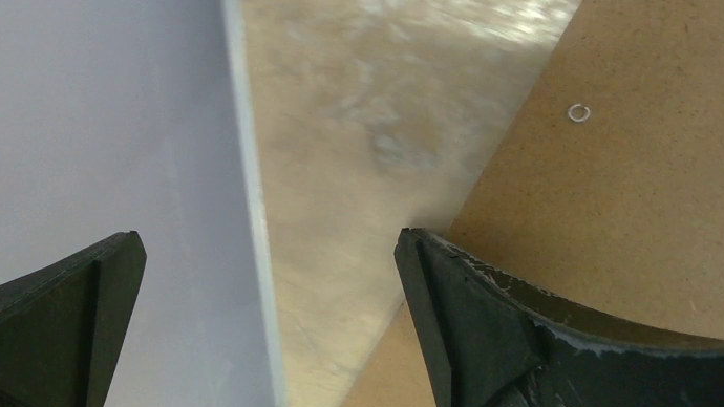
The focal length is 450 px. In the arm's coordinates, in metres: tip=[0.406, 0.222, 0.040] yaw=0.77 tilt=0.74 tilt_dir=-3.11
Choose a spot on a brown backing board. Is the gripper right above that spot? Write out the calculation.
Brown backing board: pixel (597, 212)
Spot straight below the gripper: (317, 208)
Gap right in the picture ≈ 0.085 m
Gap up in the picture ≈ 0.023 m
Picture right, in the arm's axes = (cos(yaw), sin(yaw)) = (cos(0.77), sin(0.77)) = (0.718, 0.696)
Picture up, in the arm's axes = (-sin(yaw), cos(yaw)) = (-0.696, 0.718)
Move = gap right * picture right + gap up * picture up = 0.085 * (0.718, 0.696) + 0.023 * (-0.696, 0.718) = (0.045, 0.076) m
Target = tip + move = (0.406, 0.222) + (0.045, 0.076) = (0.451, 0.298) m
Distance to move = sqrt(0.045^2 + 0.076^2) = 0.088 m
Lined up (within 0.02 m)? 0.088 >= 0.02, so no
